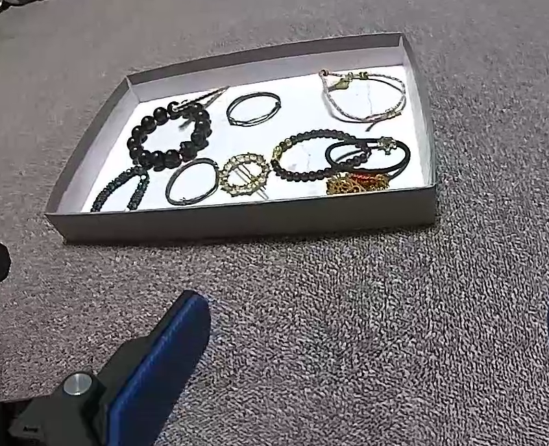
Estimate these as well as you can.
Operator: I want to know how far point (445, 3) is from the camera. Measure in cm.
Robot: Roughly 43.8 cm.
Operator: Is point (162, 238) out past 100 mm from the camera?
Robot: Yes.
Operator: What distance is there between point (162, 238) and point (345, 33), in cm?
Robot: Best guess: 30.1 cm.
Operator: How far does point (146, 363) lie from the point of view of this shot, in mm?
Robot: Roughly 88 mm.
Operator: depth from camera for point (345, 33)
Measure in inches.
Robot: 17.0 in from the camera.
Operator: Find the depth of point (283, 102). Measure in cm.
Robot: Roughly 37.0 cm.
